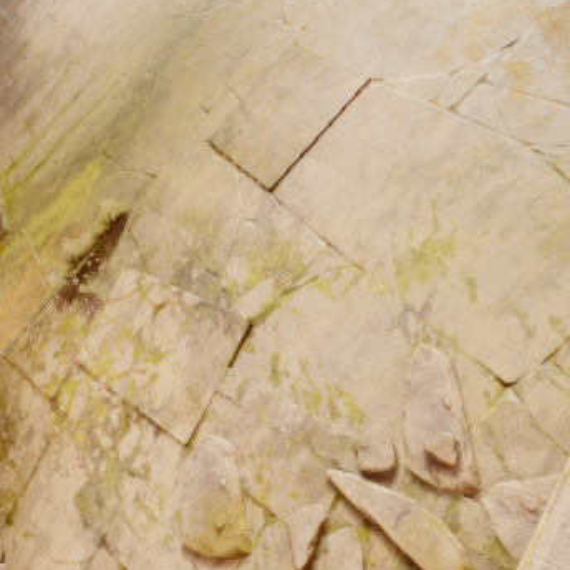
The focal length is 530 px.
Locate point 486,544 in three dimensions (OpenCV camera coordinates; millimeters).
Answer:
(683, 910, 1973)

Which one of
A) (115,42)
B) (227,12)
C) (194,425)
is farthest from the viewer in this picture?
(115,42)

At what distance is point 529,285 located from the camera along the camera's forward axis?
2.28m

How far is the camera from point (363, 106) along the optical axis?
3.09 m

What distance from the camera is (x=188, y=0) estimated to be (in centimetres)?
458

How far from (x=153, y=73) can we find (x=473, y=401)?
364 centimetres

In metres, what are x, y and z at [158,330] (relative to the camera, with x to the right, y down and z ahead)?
(-0.79, 0.28, 3.16)

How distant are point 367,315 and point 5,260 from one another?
346cm

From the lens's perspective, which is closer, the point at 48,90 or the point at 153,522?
the point at 153,522

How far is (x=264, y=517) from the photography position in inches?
93.7

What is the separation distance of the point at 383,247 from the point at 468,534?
127cm

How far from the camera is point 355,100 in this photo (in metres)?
3.14

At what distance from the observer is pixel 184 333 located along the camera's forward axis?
3042 mm

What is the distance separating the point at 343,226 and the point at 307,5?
1.82 m

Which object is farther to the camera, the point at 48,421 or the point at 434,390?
the point at 48,421

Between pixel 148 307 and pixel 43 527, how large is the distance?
1481mm

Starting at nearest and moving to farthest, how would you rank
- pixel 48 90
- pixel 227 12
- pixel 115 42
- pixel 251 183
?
pixel 251 183 < pixel 227 12 < pixel 115 42 < pixel 48 90

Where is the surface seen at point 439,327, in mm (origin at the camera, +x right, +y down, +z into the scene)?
(631, 182, 2379)

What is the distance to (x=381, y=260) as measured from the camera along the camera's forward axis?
264cm

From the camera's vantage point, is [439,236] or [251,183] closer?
[439,236]

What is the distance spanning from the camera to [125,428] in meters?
2.98

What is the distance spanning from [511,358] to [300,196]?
1394mm

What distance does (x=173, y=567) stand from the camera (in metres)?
2.49
